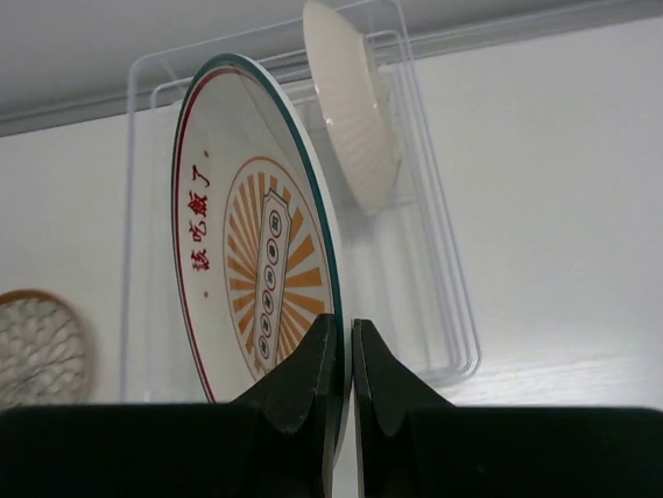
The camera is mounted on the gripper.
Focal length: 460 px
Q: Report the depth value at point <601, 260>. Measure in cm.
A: approximately 45.8 centimetres
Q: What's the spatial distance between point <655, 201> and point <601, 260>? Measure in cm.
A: approximately 9.1 centimetres
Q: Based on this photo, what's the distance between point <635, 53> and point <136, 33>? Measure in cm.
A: approximately 63.1 centimetres
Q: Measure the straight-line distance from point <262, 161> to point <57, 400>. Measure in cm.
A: approximately 46.2 centimetres
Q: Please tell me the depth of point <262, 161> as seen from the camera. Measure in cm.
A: approximately 21.2 centimetres
